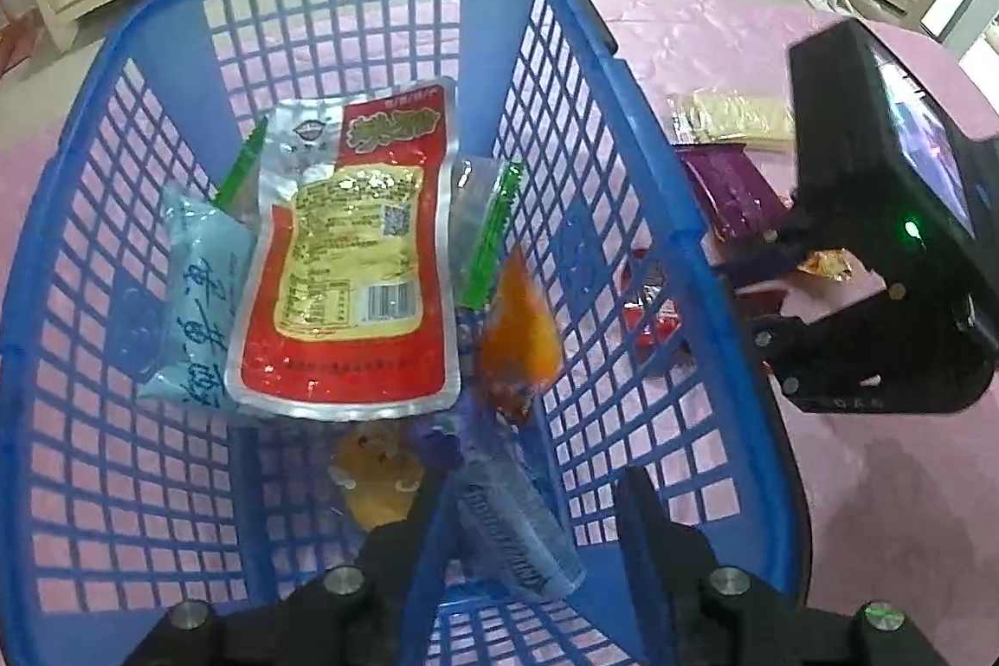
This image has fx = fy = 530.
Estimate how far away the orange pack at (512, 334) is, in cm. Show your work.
True size ≈ 2.8 cm
Endpoints: (485, 326), (562, 349)
Size in the image = sqrt((562 - 485)^2 + (349 - 326)^2) = 80 px
Distance = focal length * true size / size in the image = 530 * 2.8 / 80 = 18.6 cm
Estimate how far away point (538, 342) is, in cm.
18.0
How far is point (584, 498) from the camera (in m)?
0.183
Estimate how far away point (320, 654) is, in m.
0.057
